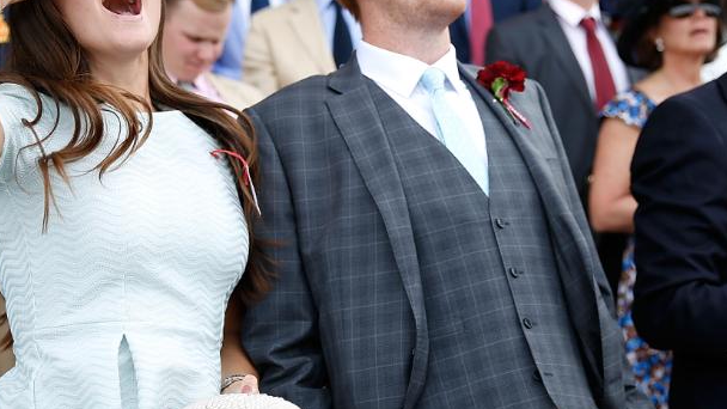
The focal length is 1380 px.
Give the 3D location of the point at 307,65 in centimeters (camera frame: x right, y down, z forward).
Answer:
(-26, -65, 649)

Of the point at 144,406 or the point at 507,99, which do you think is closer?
the point at 144,406

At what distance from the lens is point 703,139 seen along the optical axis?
4.00 m

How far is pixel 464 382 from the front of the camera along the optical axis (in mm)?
3190

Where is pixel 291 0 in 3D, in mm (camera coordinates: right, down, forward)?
(-357, -1009, 6856)

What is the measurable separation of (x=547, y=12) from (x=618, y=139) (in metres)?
1.38

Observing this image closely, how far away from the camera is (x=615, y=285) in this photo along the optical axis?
5.90m

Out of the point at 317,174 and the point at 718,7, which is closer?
the point at 317,174

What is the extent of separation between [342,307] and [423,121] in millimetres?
553

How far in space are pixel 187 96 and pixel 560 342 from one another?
1072mm

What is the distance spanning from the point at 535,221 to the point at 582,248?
13 cm

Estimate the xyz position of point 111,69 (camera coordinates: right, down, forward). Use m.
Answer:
(-0.58, -0.31, 3.21)

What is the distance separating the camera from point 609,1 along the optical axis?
7.29m

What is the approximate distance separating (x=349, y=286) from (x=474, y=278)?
29cm

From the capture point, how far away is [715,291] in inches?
151

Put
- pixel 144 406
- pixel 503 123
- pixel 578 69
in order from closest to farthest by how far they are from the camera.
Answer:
pixel 144 406, pixel 503 123, pixel 578 69

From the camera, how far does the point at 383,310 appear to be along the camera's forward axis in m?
3.20

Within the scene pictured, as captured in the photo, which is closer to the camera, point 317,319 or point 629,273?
point 317,319

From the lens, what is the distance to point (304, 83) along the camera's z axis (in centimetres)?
355

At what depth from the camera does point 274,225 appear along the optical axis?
329 cm

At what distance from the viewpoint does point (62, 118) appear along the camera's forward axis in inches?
119

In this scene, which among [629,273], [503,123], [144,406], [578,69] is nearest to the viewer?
[144,406]

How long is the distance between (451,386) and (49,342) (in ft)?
2.98
